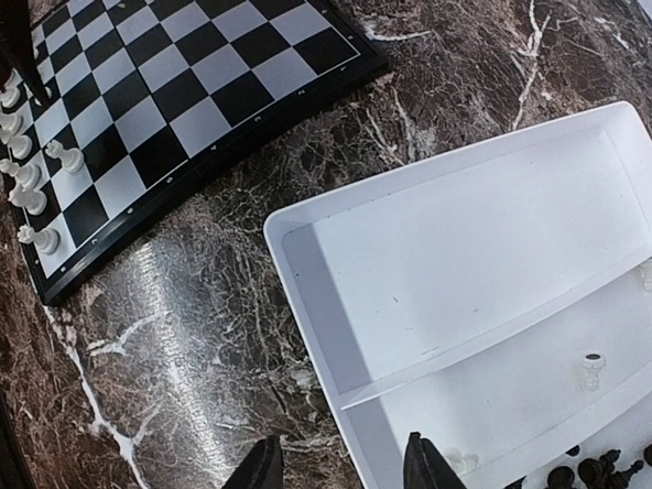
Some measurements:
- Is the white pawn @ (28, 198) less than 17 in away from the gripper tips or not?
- yes
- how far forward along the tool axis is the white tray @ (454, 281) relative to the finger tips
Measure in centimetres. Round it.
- 13 cm
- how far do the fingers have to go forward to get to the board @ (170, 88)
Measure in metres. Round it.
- 0.18 m
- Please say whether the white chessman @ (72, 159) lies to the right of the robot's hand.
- no
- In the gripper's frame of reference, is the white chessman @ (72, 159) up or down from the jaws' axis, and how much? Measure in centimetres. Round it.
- 6 cm up
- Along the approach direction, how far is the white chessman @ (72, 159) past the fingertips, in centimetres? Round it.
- 15 cm
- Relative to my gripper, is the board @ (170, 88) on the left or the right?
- left
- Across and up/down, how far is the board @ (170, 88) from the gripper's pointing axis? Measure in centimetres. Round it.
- 12 cm left; 10 cm up
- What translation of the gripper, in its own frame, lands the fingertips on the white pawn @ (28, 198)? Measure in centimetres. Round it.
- 21 cm left; 5 cm up; 13 cm forward
